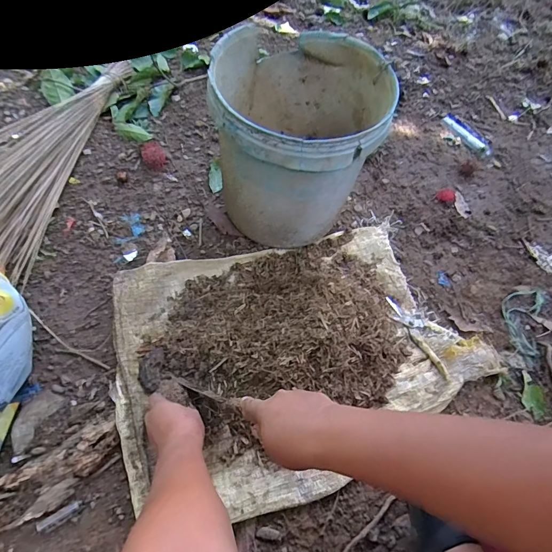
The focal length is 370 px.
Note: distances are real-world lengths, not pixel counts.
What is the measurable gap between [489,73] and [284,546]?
5.072 feet

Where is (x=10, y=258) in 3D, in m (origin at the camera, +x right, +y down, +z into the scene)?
(-0.510, -0.034, 0.711)

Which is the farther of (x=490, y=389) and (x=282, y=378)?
(x=490, y=389)

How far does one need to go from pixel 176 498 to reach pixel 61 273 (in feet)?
1.87

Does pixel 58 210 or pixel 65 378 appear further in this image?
pixel 58 210

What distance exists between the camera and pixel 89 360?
0.64m

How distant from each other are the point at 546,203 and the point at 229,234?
32.75 inches

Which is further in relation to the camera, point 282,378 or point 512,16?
point 512,16

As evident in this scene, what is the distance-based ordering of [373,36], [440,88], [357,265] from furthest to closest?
[373,36] → [440,88] → [357,265]

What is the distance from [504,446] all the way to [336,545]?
0.40 metres

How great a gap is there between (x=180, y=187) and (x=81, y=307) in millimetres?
352

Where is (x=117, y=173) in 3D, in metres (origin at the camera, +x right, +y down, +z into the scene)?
(-0.377, -0.242, 0.879)

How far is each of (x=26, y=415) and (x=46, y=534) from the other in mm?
169

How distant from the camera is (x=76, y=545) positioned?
19.71 inches

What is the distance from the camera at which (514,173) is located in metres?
1.02

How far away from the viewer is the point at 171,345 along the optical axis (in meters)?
0.63

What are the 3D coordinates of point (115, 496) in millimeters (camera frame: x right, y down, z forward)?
(-231, 316, 531)

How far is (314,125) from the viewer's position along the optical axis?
82.0cm

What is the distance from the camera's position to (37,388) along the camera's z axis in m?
0.60

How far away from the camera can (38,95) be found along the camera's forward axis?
3.414 feet

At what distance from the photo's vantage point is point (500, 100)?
1226 mm

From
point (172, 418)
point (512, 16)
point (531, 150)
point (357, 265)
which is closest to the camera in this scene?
point (172, 418)

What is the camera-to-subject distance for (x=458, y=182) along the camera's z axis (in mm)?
979
